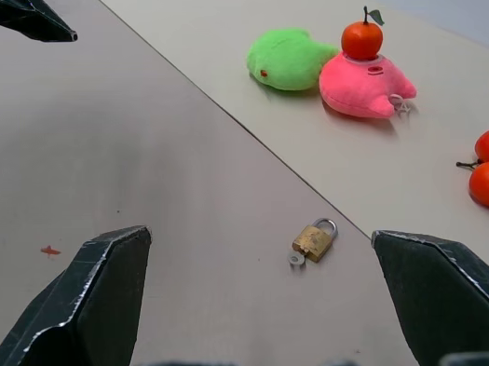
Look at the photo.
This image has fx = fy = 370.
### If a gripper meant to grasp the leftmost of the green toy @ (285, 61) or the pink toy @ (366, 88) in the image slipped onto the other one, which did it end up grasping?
The pink toy

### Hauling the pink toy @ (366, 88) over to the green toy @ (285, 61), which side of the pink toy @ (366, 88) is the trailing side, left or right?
Right

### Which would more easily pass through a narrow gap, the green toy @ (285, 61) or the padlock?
The padlock

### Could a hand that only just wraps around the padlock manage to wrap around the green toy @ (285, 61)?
No

